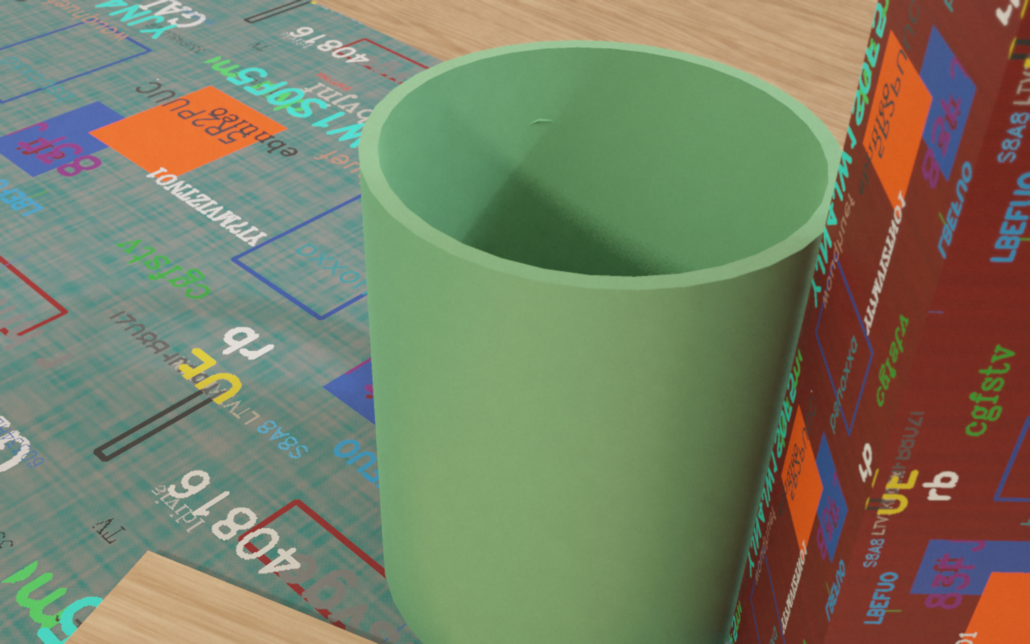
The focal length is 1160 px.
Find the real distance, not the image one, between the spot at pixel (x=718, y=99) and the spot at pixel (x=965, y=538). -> 3.7 inches
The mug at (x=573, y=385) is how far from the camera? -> 6.5 inches
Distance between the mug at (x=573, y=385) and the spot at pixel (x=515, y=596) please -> 2.0 inches
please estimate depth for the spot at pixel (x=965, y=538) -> 5.8 inches
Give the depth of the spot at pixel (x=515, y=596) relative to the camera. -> 7.8 inches
